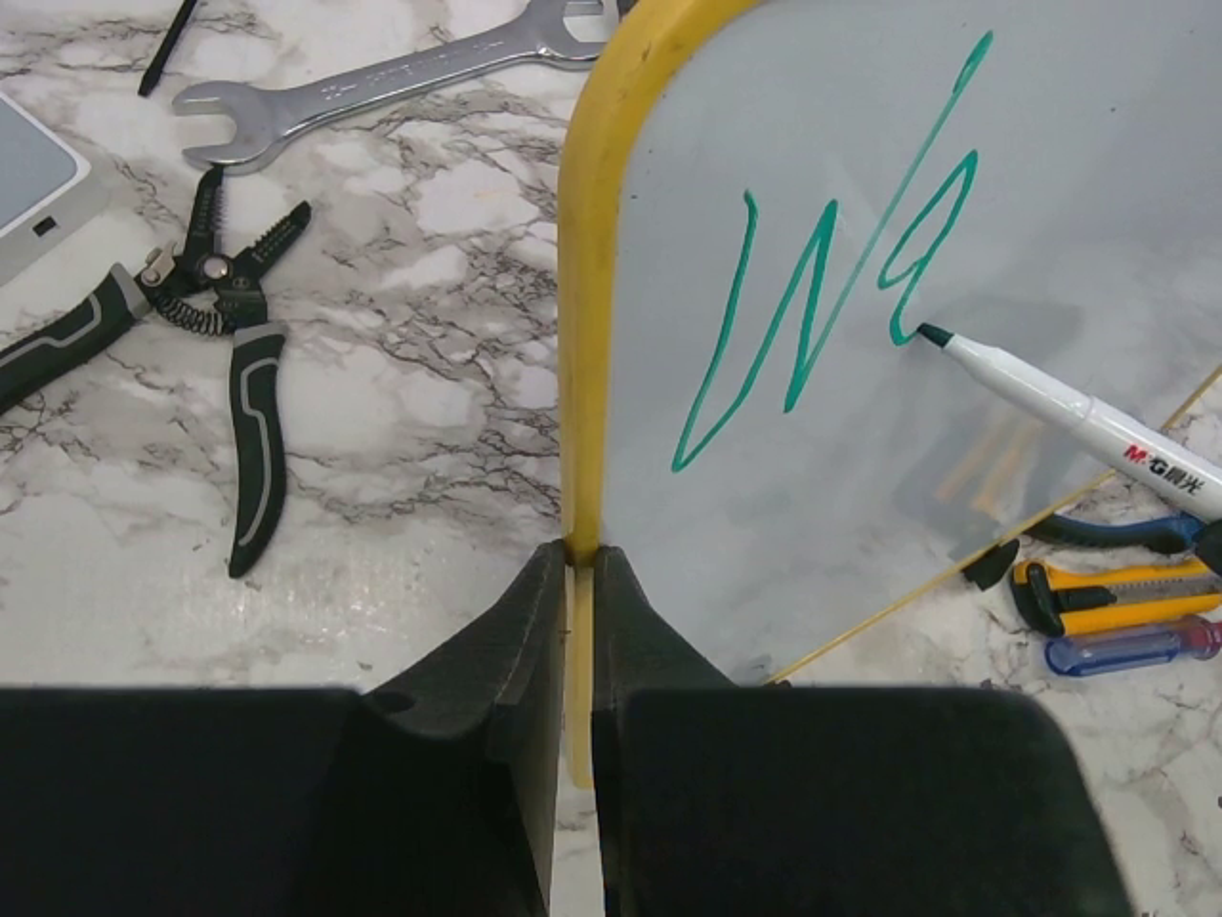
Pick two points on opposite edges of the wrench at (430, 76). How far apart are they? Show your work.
Actual span: about 17.4 cm
Endpoints: (236, 125), (575, 40)
Apparent span = sqrt((575 - 236)^2 + (125 - 40)^2) = 349 px
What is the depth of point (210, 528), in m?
0.29
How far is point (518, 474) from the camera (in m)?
0.33
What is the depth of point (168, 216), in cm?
31.8
